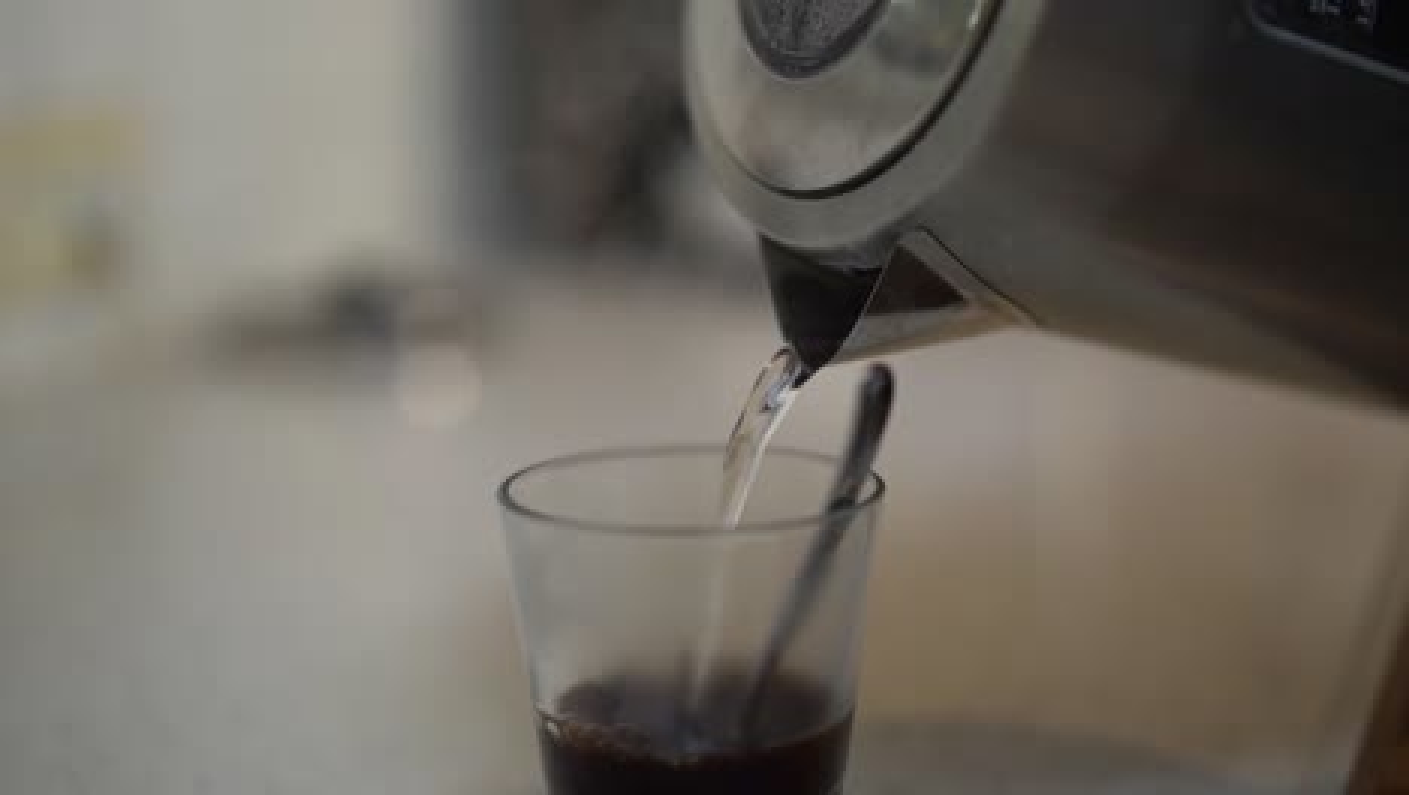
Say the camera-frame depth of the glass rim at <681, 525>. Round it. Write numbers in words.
Fifty-eight centimetres
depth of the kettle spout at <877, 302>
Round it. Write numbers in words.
Fifty-four centimetres
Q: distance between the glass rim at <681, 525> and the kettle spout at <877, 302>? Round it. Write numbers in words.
Seven centimetres
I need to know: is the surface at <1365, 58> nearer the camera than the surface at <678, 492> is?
Yes
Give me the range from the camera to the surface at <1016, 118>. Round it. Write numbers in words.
Forty-nine centimetres
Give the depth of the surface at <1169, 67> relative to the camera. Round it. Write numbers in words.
Fifty centimetres
